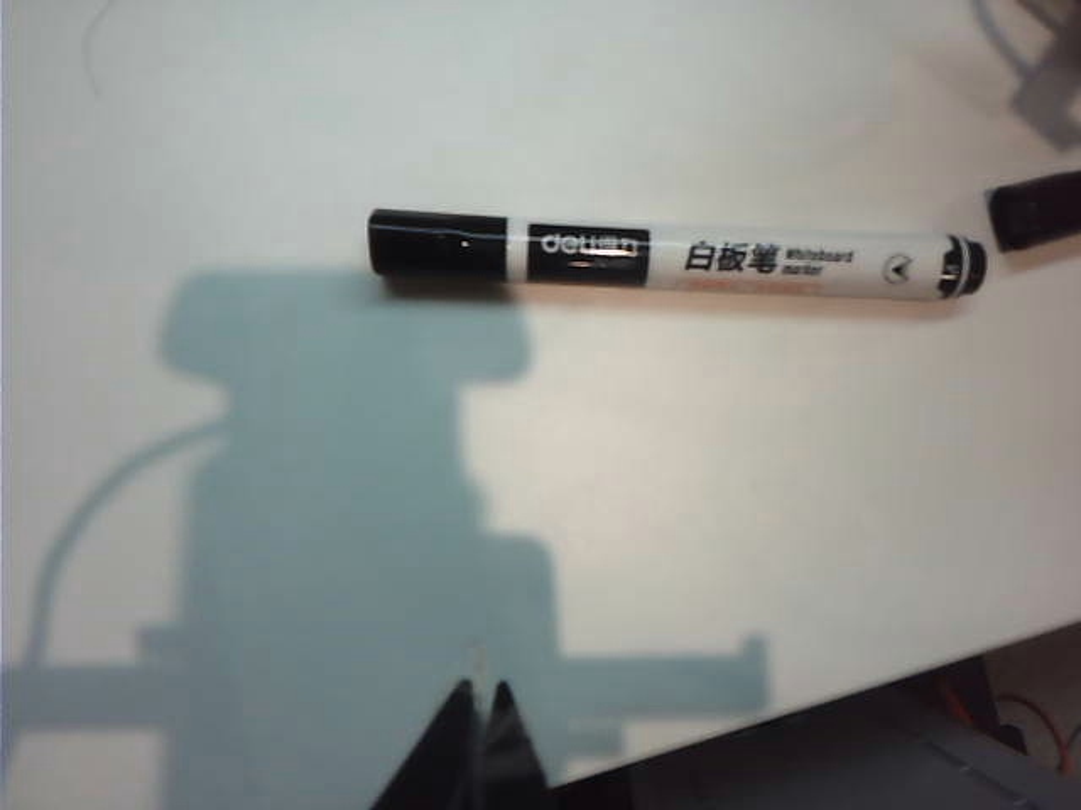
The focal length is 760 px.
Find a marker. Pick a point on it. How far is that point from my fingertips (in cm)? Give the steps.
Where the fingertips would meet: at (479, 714), depth ≈ 9.5 cm
Marker: at (411, 243), depth ≈ 17.1 cm
Forward = object depth - fingertip depth = 17.1 - 9.5 = 7.6 cm
Right of the fingertips ≈ -2.3 cm
Down from the fingertips ≈ -7.4 cm
Straight-line distance = √(forward² + right² + down²) = √(7.6² + (-2.3)² + (-7.4)²) = 10.9 cm
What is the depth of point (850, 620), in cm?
19.1
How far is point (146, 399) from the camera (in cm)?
18.1
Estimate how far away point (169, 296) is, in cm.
18.1
